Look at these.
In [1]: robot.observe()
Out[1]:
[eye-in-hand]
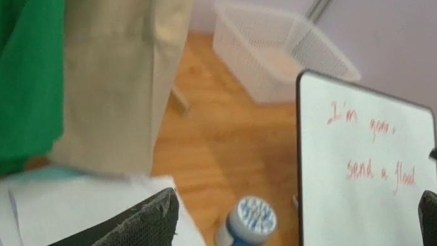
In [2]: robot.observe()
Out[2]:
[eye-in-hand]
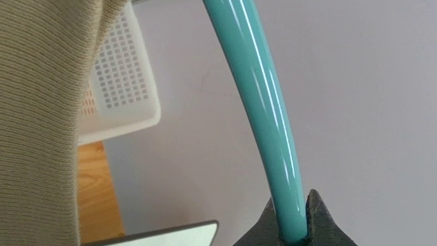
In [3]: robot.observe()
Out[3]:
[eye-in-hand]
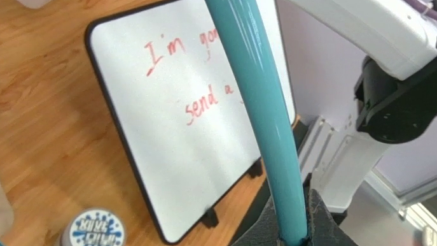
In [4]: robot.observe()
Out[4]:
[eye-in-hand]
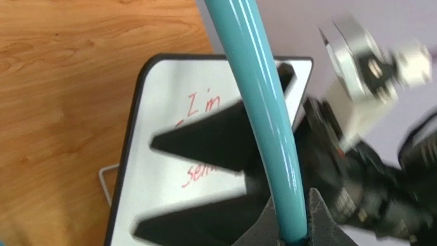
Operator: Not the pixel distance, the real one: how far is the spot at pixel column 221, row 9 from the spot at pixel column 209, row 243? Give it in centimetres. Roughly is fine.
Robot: 19 cm.
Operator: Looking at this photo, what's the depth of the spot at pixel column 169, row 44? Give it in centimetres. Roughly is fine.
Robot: 71 cm.
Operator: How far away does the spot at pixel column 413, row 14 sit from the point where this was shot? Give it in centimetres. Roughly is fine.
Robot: 63 cm.
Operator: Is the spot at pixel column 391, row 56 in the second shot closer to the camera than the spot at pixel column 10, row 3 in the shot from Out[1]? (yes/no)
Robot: No.
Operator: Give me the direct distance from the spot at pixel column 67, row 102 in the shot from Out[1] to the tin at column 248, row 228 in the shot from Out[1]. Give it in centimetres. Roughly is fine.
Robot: 26 cm.
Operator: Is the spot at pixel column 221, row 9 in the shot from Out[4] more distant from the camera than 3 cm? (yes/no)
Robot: Yes.
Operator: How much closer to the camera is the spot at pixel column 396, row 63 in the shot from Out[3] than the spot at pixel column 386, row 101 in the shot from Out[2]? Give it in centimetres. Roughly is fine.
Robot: 30 cm.
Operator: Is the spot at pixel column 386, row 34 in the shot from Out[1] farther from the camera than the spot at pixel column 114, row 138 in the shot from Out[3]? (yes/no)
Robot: Yes.
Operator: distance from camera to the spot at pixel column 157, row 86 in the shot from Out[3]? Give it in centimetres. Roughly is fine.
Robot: 54 cm.
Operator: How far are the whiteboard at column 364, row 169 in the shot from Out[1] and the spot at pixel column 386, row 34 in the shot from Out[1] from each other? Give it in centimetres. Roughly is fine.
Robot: 45 cm.
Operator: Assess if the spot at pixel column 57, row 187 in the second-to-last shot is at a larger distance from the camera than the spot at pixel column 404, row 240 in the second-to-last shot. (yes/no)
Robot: No.
